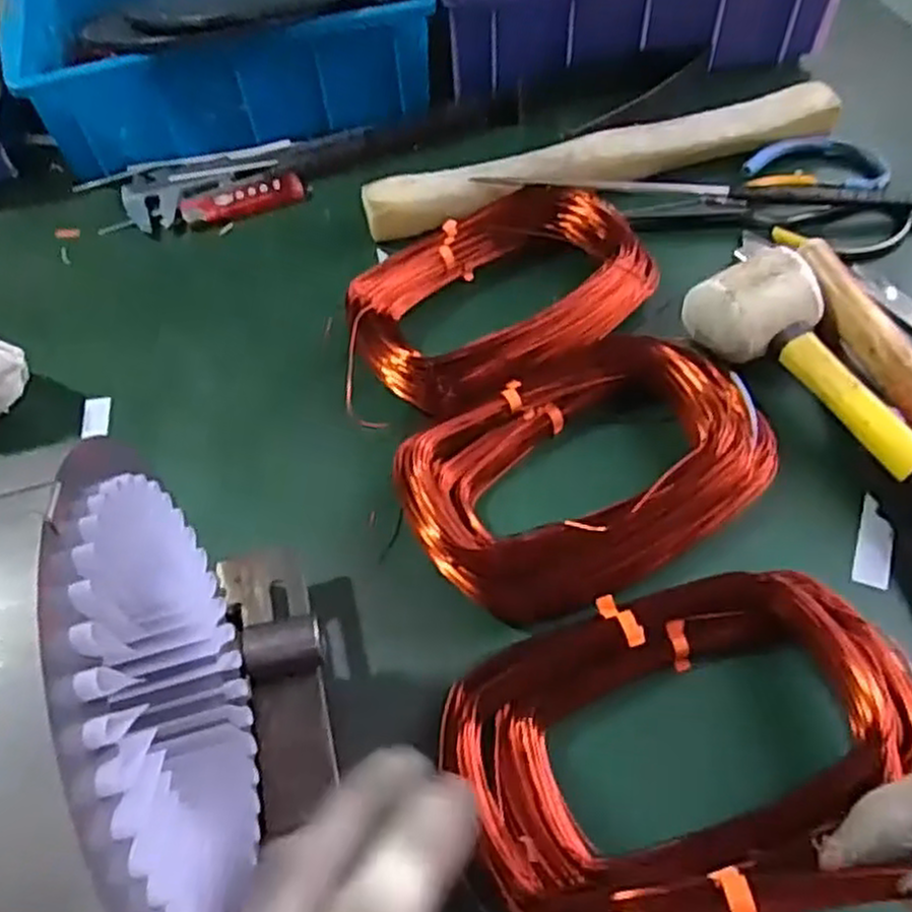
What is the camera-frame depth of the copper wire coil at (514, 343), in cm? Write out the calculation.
Opposite edges: (351, 356), (625, 219)
Physical size across the view ≈ 18.0 cm
Size in pixels = √((625 − 351)² + (356 − 219)²) = 306 px
Focal length ≈ 790 px
Depth = focal length × physical size / size in pixels = 790 × 18.0 / 306 = 46.5 cm
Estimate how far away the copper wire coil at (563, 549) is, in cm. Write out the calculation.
Opposite edges: (431, 562), (746, 389)
Physical size across the view ≈ 17.8 cm
Size in pixels = √((746 − 431)² + (562 − 389)²) = 359 px
Depth = focal length × physical size / size in pixels = 790 × 17.8 / 359 = 39.2 cm
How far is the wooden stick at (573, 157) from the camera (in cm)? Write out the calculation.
Opposite edges: (366, 214), (838, 98)
Physical size across the view ≈ 32.4 cm
Size in pixels = √((838 − 366)² + (214 − 98)²) = 486 px
Depth = focal length × physical size / size in pixels = 790 × 32.4 / 486 = 52.7 cm
